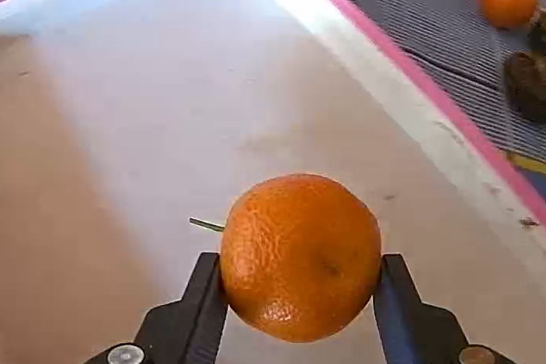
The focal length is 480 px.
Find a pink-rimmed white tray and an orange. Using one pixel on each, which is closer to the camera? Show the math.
Pink-rimmed white tray: pixel (114, 95), depth ≈ 19.1 cm
Orange: pixel (300, 242), depth ≈ 9.7 cm
Comparison: 9.7 < 19.1
Closer: orange
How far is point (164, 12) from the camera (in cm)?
22.3
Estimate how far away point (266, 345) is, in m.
0.15
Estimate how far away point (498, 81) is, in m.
0.25
